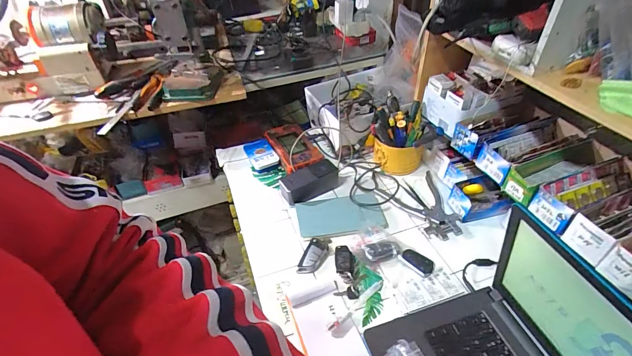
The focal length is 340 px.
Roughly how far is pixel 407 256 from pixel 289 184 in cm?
28.4

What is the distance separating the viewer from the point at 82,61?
74.8 centimetres

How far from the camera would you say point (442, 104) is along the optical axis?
0.72 meters

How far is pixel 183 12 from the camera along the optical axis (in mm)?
708

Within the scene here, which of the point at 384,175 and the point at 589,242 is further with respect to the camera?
the point at 384,175

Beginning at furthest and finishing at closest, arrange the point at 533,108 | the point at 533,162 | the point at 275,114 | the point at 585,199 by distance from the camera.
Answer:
1. the point at 275,114
2. the point at 533,108
3. the point at 533,162
4. the point at 585,199

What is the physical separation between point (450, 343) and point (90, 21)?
3.050 feet

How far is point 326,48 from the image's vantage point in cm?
104.2

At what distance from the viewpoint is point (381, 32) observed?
107.5cm

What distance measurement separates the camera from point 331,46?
1032mm

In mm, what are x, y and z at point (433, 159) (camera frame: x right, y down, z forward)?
(274, -44, 798)

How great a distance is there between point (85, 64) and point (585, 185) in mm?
1004

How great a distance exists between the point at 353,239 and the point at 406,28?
529 mm

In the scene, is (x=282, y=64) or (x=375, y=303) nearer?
(x=375, y=303)

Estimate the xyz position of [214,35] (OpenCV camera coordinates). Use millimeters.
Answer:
(-305, -428, 1022)

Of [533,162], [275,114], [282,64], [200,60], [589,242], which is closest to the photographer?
[589,242]

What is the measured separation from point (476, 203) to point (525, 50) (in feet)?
0.94

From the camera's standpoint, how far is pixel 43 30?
0.72m

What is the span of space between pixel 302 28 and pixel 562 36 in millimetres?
841

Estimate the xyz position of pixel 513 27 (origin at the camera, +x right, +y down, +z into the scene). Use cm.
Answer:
(30.4, -23.2, 52.7)

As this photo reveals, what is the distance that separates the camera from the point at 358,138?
82.8cm

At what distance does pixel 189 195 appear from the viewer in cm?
101.7

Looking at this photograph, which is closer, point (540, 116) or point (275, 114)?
point (540, 116)
